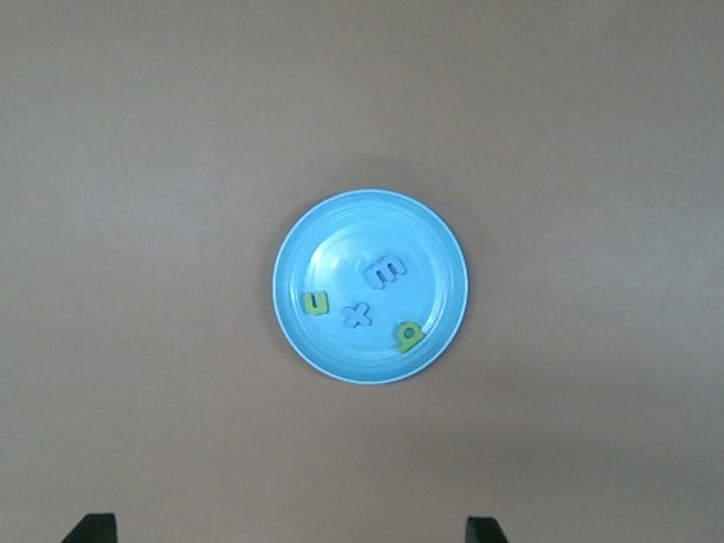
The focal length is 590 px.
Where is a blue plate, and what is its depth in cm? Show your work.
Position in the image: (369, 278)
Edges: (273, 286), (467, 286)
Apparent size = 467 − 273 = 194 px
Physical size ≈ 19.9 cm
Depth = focal length × physical size / apparent size = 590 × 19.9 / 194 = 60.5 cm
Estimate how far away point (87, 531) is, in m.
0.136
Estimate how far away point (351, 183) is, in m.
0.623
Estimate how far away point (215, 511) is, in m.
0.657
